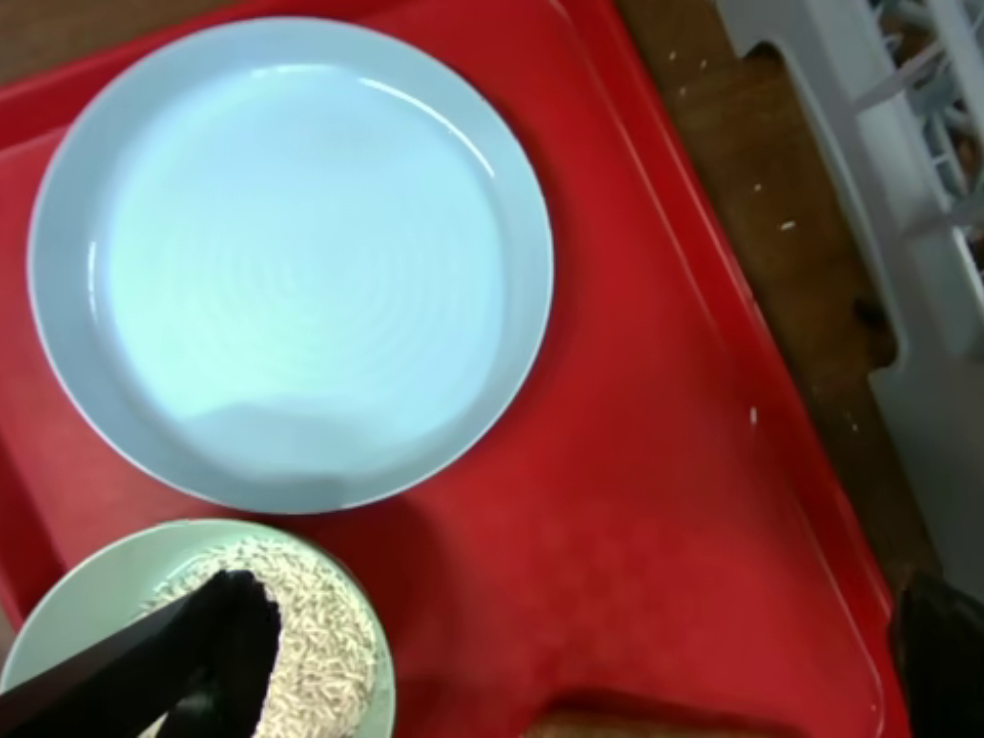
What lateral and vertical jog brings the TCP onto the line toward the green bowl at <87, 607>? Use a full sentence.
Centering the claw on the green bowl at <87, 607> means moving it 0.162 meters to the left and 0.093 meters down.
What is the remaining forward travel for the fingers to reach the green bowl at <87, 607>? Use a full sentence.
Along the tool axis, the green bowl at <87, 607> sits beyond the tool tip by 0.088 meters.
